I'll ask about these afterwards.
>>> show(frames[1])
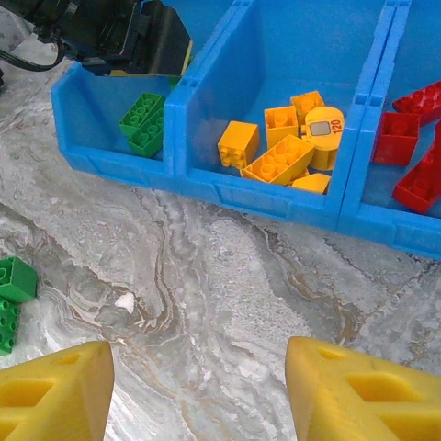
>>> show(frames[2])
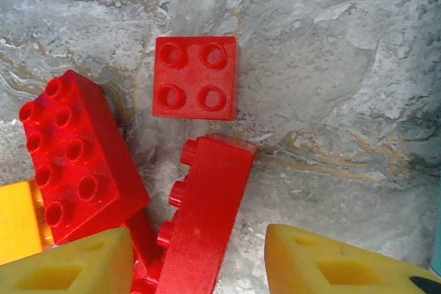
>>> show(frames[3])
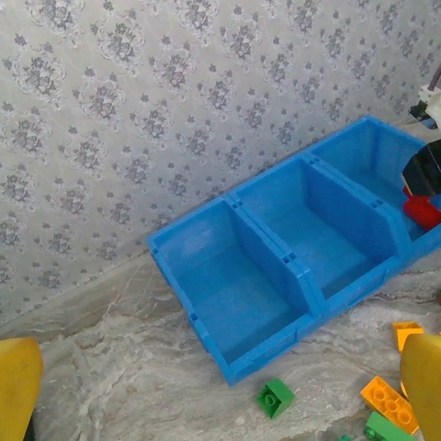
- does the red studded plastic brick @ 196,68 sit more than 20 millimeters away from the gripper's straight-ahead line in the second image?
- yes
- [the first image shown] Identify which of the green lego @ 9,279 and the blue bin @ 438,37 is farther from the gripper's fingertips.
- the blue bin
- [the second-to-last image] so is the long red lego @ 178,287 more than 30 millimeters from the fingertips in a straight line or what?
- yes
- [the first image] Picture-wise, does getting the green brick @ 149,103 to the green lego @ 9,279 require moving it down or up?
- down
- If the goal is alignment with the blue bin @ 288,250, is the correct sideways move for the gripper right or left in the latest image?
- right
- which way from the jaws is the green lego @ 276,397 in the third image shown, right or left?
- right
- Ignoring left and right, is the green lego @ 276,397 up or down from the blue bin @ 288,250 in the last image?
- down
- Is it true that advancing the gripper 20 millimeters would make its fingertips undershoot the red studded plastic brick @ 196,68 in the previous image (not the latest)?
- yes
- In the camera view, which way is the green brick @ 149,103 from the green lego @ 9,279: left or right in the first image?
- right
